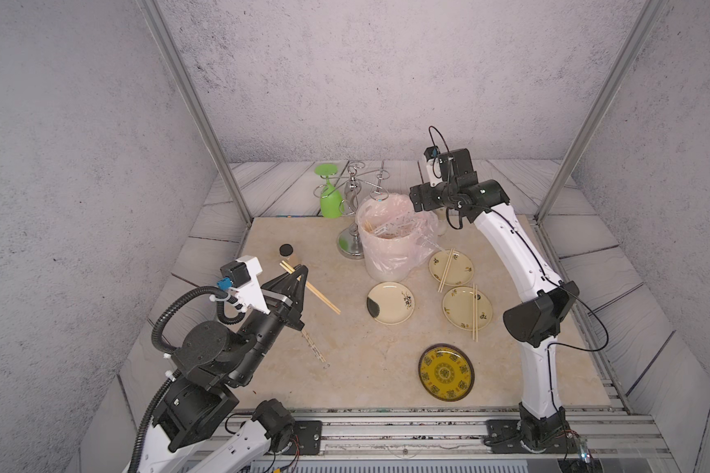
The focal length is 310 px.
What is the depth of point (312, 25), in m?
0.781
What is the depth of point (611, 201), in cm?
89.5
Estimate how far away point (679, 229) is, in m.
0.698
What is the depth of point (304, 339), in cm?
91.3
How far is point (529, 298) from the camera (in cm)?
53.0
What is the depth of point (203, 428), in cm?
41.2
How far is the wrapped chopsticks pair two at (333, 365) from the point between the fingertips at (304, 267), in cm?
43.2
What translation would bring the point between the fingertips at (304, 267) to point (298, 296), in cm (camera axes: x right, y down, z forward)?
-0.6, 4.9, -2.1
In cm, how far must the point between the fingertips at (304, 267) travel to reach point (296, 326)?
11.0
